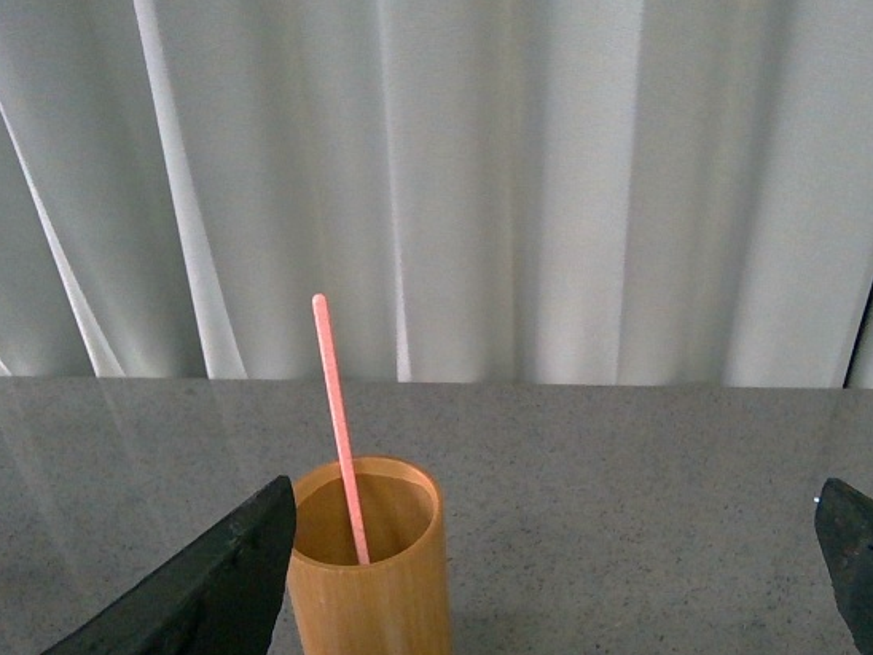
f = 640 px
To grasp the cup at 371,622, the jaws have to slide left.
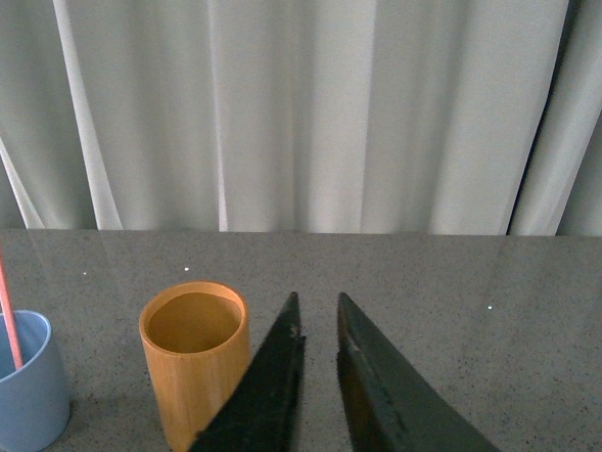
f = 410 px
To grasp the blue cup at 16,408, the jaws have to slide left.
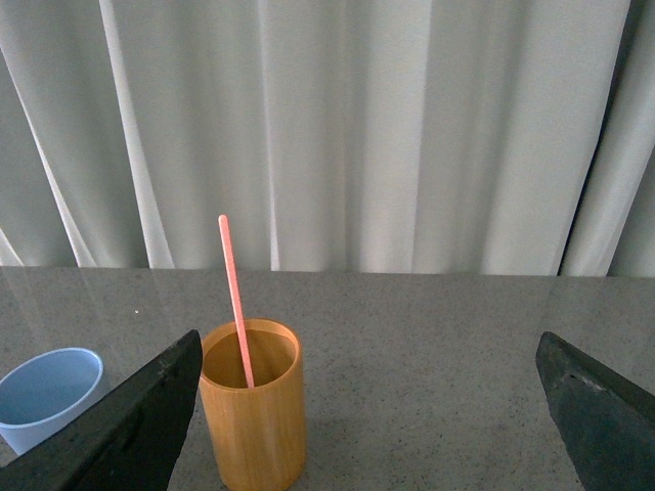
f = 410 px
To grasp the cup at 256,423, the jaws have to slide left.
